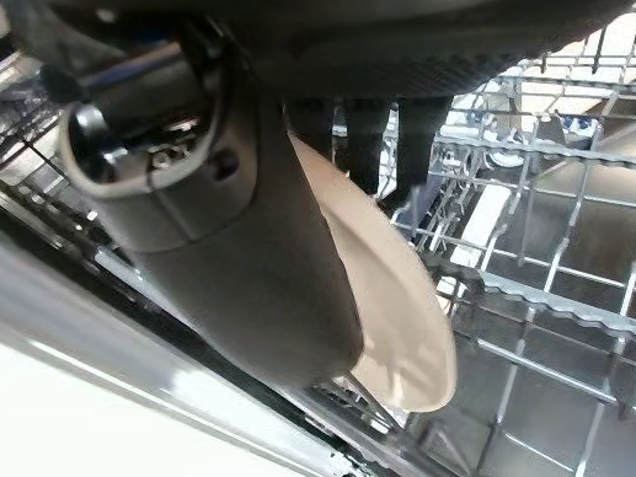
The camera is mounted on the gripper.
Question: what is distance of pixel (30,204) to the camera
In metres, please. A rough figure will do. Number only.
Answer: 0.15

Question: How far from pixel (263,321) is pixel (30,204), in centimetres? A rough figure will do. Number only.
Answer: 13

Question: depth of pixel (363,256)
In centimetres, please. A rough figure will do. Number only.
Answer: 12

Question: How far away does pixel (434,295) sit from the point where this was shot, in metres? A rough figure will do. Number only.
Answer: 0.12

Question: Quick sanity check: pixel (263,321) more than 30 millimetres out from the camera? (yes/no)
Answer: yes

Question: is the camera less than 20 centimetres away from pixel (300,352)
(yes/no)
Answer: yes

